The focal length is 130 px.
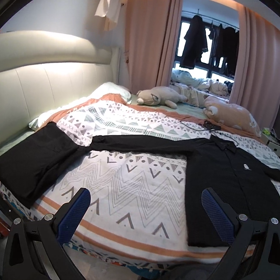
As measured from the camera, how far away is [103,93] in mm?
1194

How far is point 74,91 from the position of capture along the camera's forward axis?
36.51 inches

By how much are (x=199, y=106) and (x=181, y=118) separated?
707 millimetres

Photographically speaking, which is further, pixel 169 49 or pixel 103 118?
pixel 169 49

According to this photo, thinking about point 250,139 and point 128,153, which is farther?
point 250,139

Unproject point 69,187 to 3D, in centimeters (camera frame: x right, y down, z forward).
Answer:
(-19.1, 12.4, 30.2)

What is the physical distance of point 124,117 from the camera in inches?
34.54

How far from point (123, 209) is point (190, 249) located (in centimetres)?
18.4

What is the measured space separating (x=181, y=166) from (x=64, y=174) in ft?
1.324

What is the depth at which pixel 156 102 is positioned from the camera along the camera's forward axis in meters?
1.272

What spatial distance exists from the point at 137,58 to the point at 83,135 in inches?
56.08

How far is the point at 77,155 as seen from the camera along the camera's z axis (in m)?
0.412

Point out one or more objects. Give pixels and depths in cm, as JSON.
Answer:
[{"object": "patterned quilt", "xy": [133, 183], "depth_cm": 36.4}, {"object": "folded black garment", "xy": [34, 159], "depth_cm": 31.2}, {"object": "headboard", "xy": [47, 86], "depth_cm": 64.1}]

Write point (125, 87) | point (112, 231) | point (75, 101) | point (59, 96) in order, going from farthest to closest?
point (125, 87) > point (75, 101) > point (59, 96) > point (112, 231)

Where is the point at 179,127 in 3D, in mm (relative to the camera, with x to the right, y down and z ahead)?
(259, -86, 840)

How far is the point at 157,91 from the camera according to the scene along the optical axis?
4.331 ft

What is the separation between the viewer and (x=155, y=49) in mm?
1407

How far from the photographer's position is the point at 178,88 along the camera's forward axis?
1.661 m
